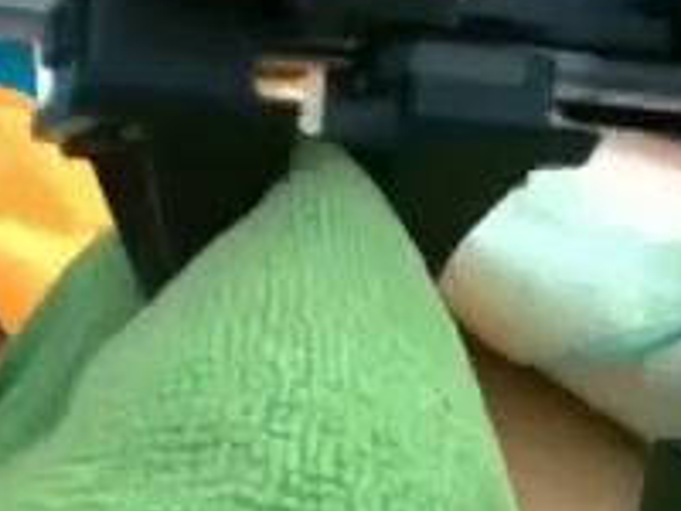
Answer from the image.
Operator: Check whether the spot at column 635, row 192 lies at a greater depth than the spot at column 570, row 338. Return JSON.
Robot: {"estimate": true}
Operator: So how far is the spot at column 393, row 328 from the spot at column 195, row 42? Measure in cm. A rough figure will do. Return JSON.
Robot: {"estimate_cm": 5}
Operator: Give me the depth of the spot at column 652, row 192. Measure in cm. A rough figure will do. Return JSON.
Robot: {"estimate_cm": 58}
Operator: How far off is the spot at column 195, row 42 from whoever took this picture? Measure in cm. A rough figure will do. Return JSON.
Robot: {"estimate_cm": 14}
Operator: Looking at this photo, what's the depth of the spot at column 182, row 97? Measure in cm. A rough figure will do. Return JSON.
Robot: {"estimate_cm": 13}
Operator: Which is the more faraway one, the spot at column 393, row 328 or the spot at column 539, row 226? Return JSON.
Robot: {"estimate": "spot at column 539, row 226"}
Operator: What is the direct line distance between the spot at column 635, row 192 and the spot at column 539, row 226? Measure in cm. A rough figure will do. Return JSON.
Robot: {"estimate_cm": 21}
